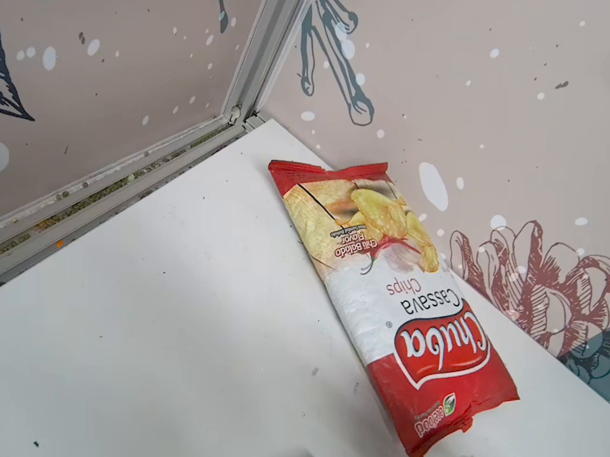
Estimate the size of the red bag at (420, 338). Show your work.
Real size ≈ 26.4 cm
Opposite edges: (336, 171), (466, 430)
Size in the image = √((466 - 336)² + (430 - 171)²) = 290 px
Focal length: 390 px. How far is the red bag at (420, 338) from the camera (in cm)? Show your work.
Depth = focal length × real size / size in the image = 390 × 26.4 / 290 = 35.5 cm
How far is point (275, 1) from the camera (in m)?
0.453
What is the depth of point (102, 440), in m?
0.226
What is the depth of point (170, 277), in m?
0.308
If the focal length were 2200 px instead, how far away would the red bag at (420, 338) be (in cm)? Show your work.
Depth = focal length × real size / size in the image = 2200 × 26.4 / 290 = 200.3 cm
